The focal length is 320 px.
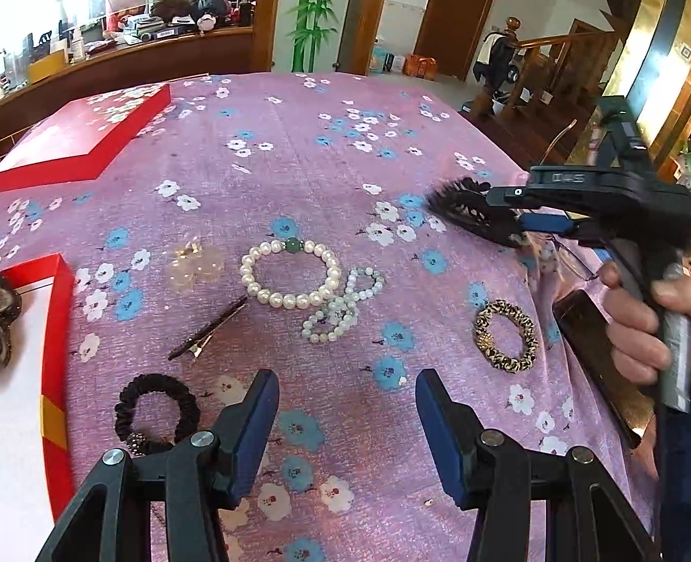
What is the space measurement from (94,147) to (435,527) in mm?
460

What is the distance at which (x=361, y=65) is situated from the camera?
0.69 metres

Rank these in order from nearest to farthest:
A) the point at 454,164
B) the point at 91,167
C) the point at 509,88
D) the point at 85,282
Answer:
the point at 85,282 < the point at 91,167 < the point at 454,164 < the point at 509,88

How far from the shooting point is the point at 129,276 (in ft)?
0.67

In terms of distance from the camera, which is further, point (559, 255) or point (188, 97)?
point (188, 97)

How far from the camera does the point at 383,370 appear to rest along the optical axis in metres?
0.19

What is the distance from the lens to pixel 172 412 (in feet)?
0.49

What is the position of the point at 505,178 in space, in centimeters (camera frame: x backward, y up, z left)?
(-39.3, 14.6, -22.4)

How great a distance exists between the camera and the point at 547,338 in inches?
9.03

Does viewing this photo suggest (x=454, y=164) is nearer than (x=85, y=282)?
No

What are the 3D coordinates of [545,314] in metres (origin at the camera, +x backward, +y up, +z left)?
(-0.244, -0.028, -0.179)

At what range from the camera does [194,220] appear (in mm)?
248

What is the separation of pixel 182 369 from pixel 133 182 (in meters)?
0.23

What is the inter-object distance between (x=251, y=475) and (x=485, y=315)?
0.683 ft

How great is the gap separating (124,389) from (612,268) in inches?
12.65

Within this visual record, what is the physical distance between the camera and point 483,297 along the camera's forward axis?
245 mm

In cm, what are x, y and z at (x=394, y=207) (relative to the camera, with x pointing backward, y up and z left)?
(-30.1, 7.1, -4.7)

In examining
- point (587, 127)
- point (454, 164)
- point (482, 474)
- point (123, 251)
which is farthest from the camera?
point (587, 127)

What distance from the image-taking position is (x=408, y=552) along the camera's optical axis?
12.3 centimetres

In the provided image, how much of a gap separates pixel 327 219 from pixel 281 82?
0.40 m

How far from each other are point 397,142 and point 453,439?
1.306 ft

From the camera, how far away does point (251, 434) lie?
81 mm

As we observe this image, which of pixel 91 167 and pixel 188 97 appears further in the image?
pixel 188 97
